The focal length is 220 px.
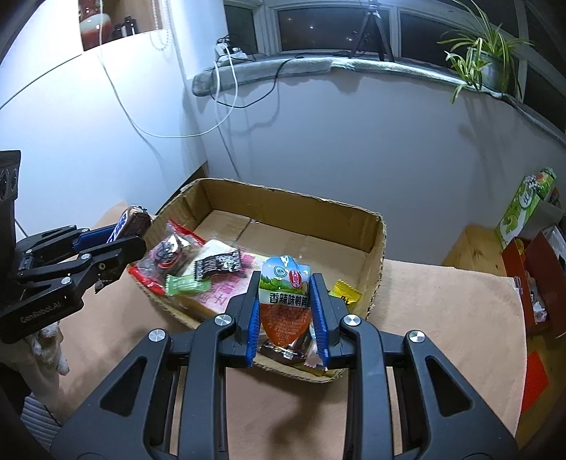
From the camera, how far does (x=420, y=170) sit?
0.518 m

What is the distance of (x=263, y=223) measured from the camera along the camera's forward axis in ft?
0.995

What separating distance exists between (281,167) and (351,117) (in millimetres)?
279

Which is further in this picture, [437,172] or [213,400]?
[437,172]

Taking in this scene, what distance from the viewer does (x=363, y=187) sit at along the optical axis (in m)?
0.629

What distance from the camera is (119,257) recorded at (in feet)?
0.379

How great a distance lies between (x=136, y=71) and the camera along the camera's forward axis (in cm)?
36.8

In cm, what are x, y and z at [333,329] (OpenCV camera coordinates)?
(1.8, 4.0, 7.4)

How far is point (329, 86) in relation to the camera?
45.8 centimetres

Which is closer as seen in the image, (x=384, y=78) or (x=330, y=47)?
(x=384, y=78)

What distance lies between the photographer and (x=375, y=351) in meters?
0.060

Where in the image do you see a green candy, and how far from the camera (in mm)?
(186,285), 192 mm

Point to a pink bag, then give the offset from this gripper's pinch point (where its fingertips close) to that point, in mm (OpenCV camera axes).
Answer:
(219,297), offset (-60, 32, 57)

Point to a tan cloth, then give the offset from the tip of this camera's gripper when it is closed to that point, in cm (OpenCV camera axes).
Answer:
(442, 318), offset (17.6, 7.1, 5.0)

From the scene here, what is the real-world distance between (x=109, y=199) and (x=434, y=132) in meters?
0.844

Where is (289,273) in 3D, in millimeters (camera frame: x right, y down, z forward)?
(2, 26, 112)

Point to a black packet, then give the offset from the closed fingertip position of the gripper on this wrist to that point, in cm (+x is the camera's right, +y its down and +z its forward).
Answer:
(219, 264), offset (-6.5, 0.3, 7.7)

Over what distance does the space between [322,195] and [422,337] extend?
2.161ft

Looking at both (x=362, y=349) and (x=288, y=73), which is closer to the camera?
(x=362, y=349)

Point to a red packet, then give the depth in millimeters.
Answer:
(166, 255), 205 millimeters

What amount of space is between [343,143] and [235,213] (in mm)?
392

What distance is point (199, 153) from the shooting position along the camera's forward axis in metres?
0.722
